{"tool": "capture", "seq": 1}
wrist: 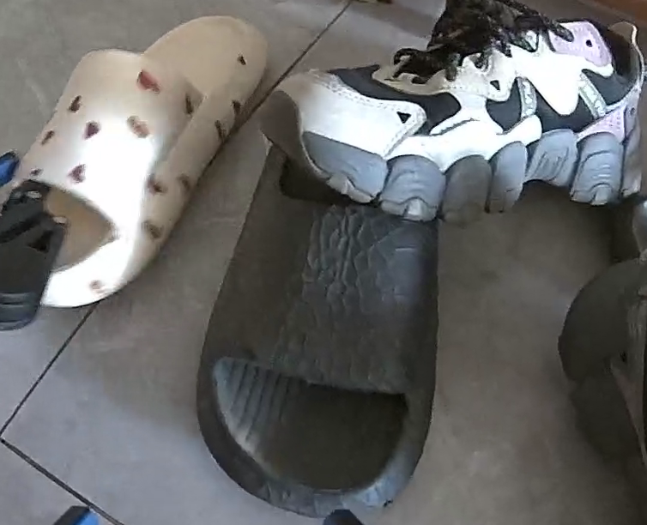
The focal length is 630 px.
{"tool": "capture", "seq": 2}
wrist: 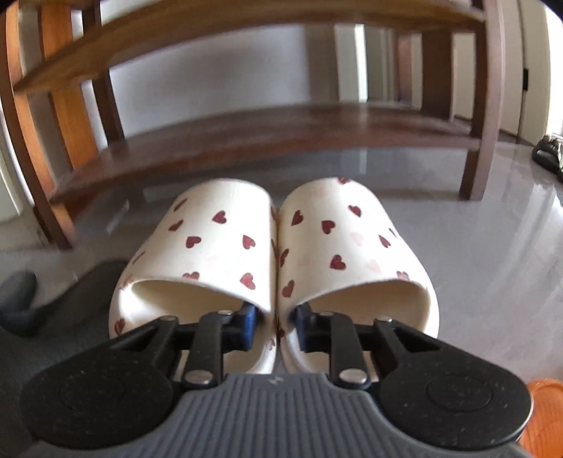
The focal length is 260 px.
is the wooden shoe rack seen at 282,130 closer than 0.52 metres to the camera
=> yes
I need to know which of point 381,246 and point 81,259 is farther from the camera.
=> point 81,259
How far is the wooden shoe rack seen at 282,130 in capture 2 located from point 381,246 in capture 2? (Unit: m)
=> 0.221 metres
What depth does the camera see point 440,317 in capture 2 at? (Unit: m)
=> 0.177 metres
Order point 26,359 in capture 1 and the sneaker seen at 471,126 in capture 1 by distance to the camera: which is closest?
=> the sneaker seen at 471,126 in capture 1
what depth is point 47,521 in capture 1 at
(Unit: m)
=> 0.286 metres
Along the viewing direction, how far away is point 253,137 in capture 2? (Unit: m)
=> 0.280 metres
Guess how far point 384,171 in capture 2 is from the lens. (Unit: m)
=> 0.392 metres
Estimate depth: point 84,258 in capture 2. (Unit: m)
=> 0.295 metres
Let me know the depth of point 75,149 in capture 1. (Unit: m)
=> 0.331 metres
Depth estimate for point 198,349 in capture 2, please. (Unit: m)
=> 0.066 metres
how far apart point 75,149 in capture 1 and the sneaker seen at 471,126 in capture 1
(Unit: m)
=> 0.208 metres
